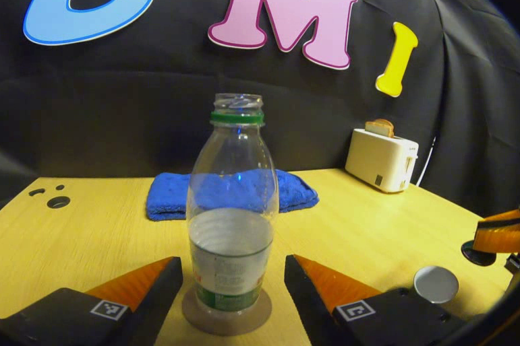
1. What's the grasp width for the bottle? Measure in millimeters.
53
